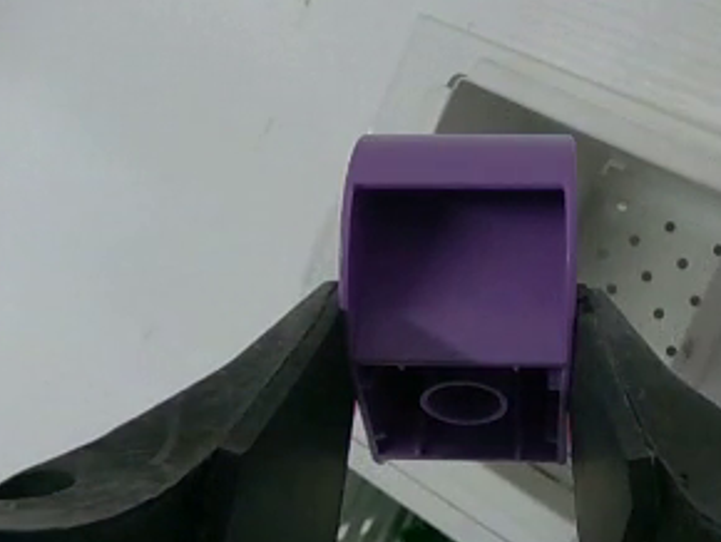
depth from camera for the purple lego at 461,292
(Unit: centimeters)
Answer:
13.5 cm
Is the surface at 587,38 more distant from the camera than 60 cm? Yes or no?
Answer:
No
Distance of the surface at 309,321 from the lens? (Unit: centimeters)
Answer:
12.8 cm
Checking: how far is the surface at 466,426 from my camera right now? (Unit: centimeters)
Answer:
15.3 cm
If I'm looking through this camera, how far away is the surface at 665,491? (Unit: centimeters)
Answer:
7.4 cm
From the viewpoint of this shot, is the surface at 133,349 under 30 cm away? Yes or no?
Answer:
No
